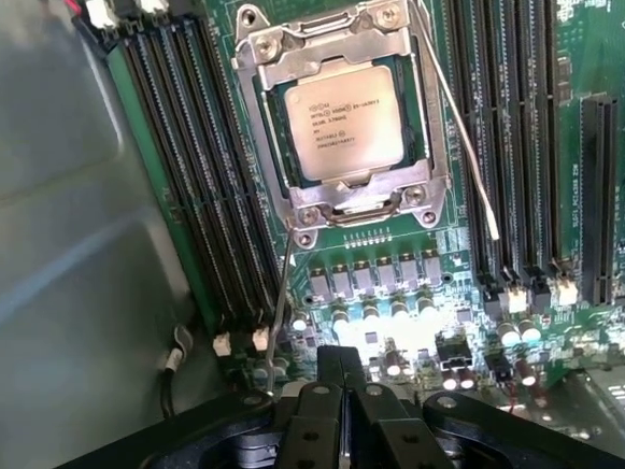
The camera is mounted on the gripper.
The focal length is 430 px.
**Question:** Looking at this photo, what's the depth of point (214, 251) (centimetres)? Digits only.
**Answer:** 20.3

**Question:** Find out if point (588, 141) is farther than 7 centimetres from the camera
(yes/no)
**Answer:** Yes

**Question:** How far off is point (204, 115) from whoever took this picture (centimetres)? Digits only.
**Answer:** 17.7

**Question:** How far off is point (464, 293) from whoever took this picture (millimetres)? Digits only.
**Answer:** 202

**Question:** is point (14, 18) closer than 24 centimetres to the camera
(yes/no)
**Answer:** Yes

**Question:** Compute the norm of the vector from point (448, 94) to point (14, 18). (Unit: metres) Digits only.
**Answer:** 0.152

